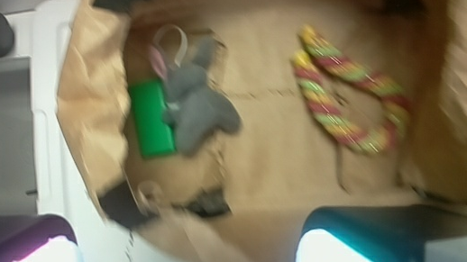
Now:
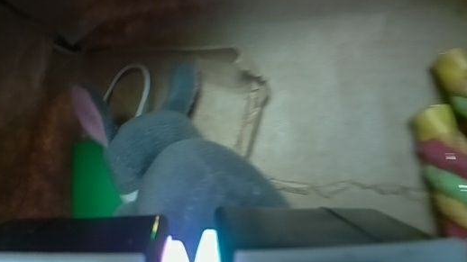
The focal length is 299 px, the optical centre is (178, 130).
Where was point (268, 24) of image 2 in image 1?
[222, 16]
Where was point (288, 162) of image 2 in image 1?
[238, 83]
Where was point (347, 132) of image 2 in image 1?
[263, 67]
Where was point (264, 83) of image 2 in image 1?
[224, 45]
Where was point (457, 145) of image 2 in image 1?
[310, 68]
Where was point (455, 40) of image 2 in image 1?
[310, 20]
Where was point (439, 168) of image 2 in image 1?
[304, 79]
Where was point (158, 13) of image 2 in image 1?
[164, 10]
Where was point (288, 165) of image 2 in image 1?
[238, 85]
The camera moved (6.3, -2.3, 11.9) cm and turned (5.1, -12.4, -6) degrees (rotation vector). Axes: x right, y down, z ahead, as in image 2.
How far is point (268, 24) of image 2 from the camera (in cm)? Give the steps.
Same point in image 1: (222, 16)
Lens distortion: small
Corrected for the turn = (222, 16) rotated by (-5.1, 12.4, 6) degrees = (300, 48)
Shift in x = 300 − 268 = 32 px
Pixels from centre = 300 − 178 = 122 px
Depth = (focal length × move right − pixels from centre × move ahead) ÷ shift = (299 × 6.3 − 122 × 11.9) ÷ 32 = (1883.7 − 1451.8) ÷ 32 = 431.9 ÷ 32 = 13.5 cm
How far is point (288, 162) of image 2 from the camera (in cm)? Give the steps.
Same point in image 1: (238, 83)
Lens distortion: small
Corrected for the turn = (238, 83) rotated by (-5.1, 12.4, 6) degrees = (312, 118)
Shift in y = 118 − 162 = -44 px
Pixels from centre = 118 − 130 = -12 px
Depth = (focal length × move down − pixels from centre × move ahead) ÷ shift = (299 × (-2.3) − (-12) × 11.9) ÷ (-44) = (-687.7 − (-142.8)) ÷ (-44) = -544.9 ÷ (-44) = 12.4 cm
